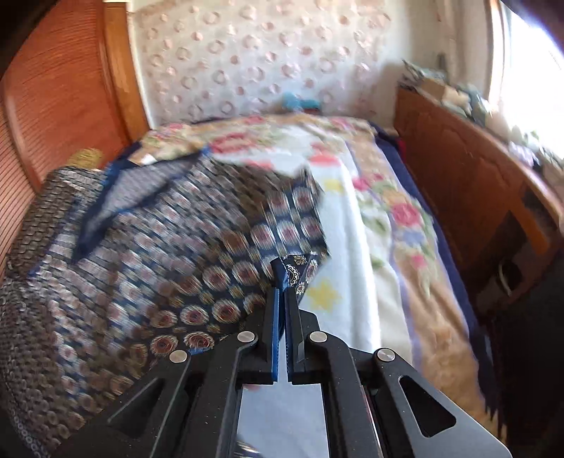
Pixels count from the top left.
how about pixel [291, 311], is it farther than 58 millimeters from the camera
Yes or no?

Yes.

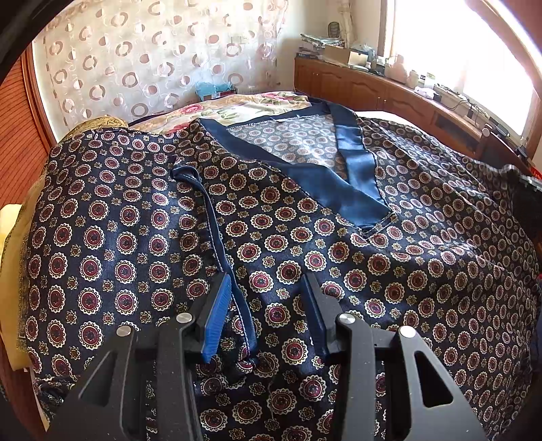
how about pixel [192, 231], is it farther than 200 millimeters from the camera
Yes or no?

No.

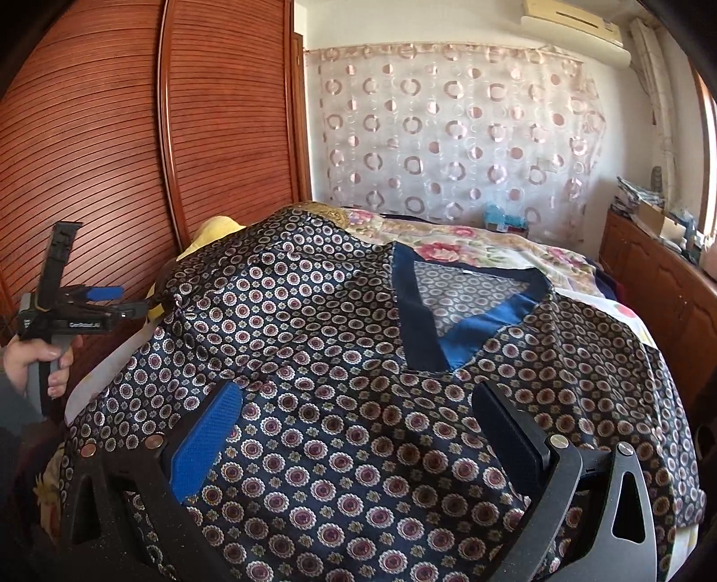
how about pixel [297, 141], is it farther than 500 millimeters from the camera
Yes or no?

Yes.

